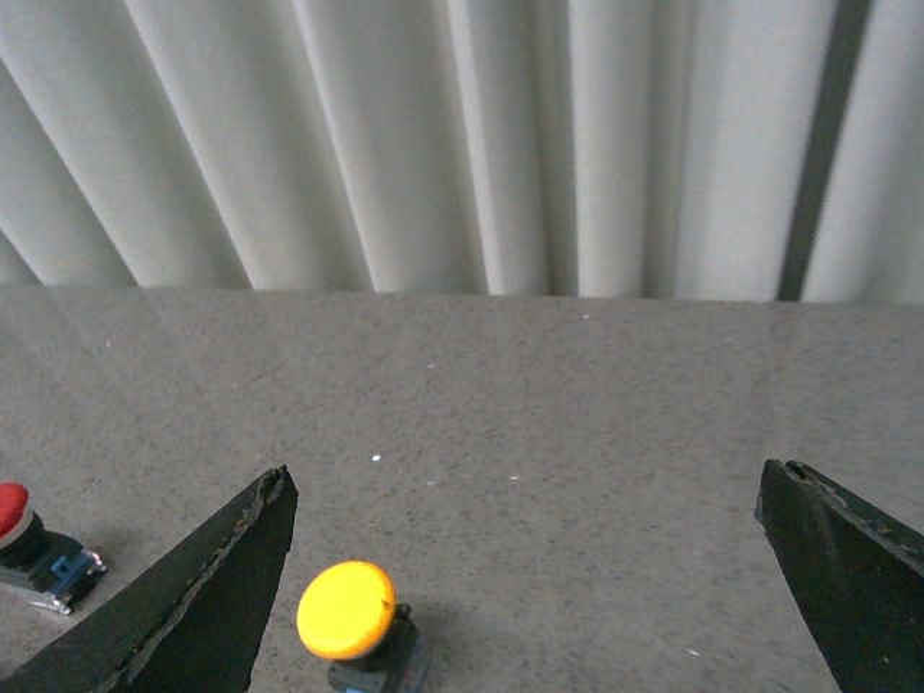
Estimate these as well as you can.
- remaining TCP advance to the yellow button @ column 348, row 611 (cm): 7
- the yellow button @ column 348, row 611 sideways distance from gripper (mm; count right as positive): -52
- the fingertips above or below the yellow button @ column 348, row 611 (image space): above
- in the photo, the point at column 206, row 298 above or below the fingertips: above
